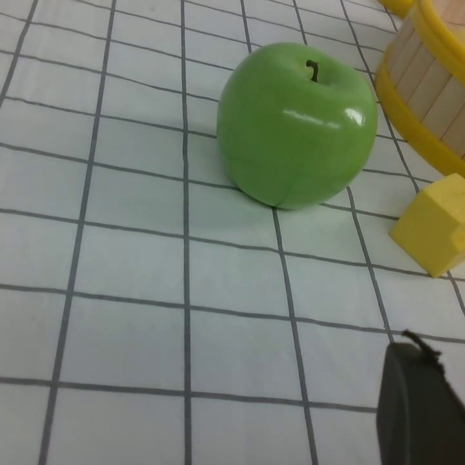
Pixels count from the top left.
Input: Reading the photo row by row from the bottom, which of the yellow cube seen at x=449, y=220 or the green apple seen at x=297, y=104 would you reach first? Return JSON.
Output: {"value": "the yellow cube"}
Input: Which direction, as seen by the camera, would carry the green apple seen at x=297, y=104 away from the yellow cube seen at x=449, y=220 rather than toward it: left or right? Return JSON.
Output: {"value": "left"}
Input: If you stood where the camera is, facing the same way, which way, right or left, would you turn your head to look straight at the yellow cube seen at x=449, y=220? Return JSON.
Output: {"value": "right"}
